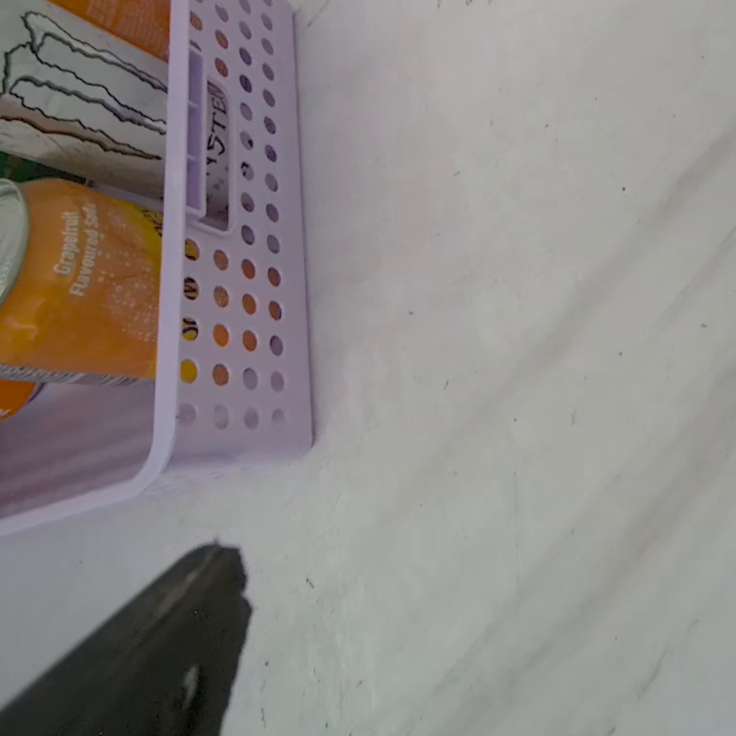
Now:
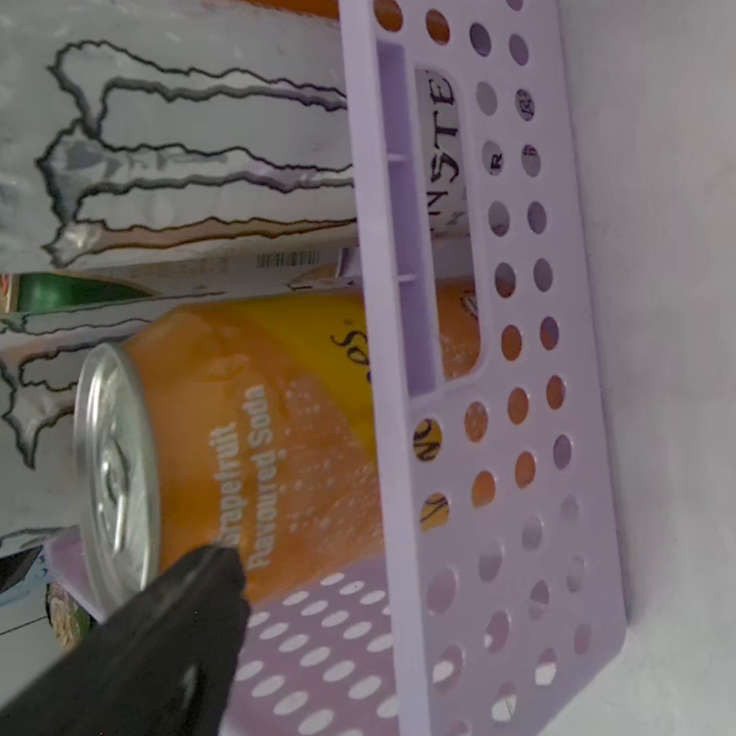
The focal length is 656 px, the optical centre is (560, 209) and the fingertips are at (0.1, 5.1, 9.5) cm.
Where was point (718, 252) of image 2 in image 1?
[374, 198]
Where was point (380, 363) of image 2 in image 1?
[170, 201]
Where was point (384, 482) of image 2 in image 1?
[164, 265]
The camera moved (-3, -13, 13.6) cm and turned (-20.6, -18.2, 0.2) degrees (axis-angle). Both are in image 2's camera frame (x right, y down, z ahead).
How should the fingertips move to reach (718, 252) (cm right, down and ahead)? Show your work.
In image 1: (374, 198)
Lens distortion: small
Without the rotation = (374, 198) rotated by (20.6, 18.2, -0.2) degrees = (583, -47)
Parallax in y = -47 - 252 = -299 px
Pixels from centre = -47 - 209 = -256 px
Depth = (focal length * move down - pixels from centre * move ahead) / parallax = (656 * (-13) - (-256) * 13.6) / (-299) = (-8528 - (-3481.6)) / (-299) = -5046.4 / (-299) = 16.9 cm
Right of the camera = (x - centre x) * depth / focal length = (718 - 560) * 16.9 / 656 = 4.1 cm
Down from the camera = (y - centre y) * depth / focal length = (252 - 209) * 16.9 / 656 = 1.1 cm
From the fingertips = (right, down, depth) - fingertips = (4.1, 1.1, 16.9) - (0.1, 5.1, 9.5) = (4.0, -4.0, 7.4) cm
Between the fingers? no
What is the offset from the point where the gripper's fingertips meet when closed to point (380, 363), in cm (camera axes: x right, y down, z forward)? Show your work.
In image 1: (170, 201)
Lens distortion: small
Without the rotation = (170, 201) rotated by (20.6, 18.2, -0.2) degrees = (399, -31)
Parallax in y = -31 - 363 = -394 px
Pixels from centre = -31 - 209 = -240 px
Depth = (focal length * move down - pixels from centre * move ahead) / parallax = (656 * (-13) - (-240) * 13.6) / (-394) = (-8528 - (-3264)) / (-394) = -5264 / (-394) = 13.4 cm
Right of the camera: about -3.7 cm
Down from the camera: about 2.9 cm
From the fingertips = (right, down, depth) - fingertips = (-3.7, 2.9, 13.4) - (0.1, 5.1, 9.5) = (-3.8, -2.2, 3.9) cm
Between the fingers? no
